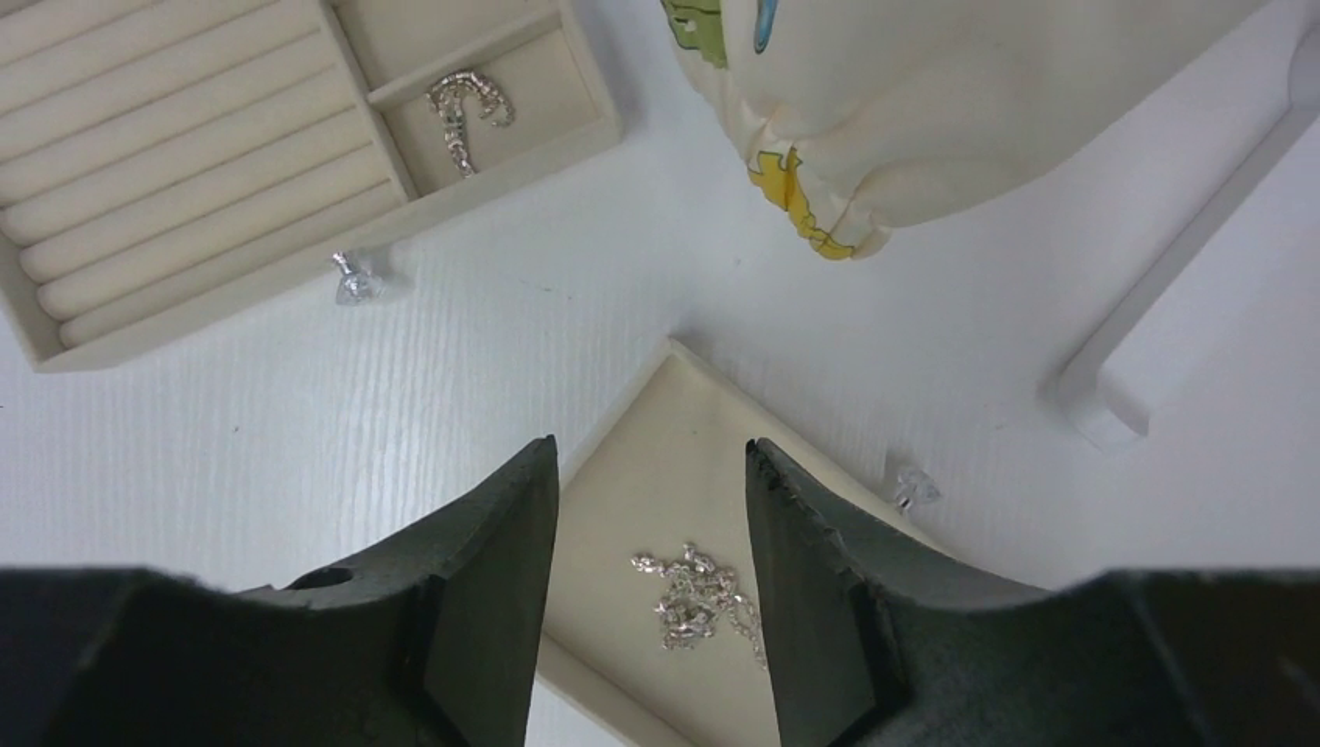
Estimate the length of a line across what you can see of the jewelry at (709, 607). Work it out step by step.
Real size ~ 3.6 cm
Edges: (663, 625), (745, 595)
Size in pixels = sqrt((745 - 663)**2 + (625 - 595)**2) = 87 px
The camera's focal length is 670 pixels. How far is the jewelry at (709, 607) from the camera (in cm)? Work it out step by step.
Distance = focal length * real size / size in pixels = 670 * 3.6 / 87 = 27.7 cm
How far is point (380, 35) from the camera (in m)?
0.25
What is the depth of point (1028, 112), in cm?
8.9
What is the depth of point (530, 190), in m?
0.26
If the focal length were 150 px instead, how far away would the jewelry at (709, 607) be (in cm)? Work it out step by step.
Distance = focal length * real size / size in pixels = 150 * 3.6 / 87 = 6.2 cm
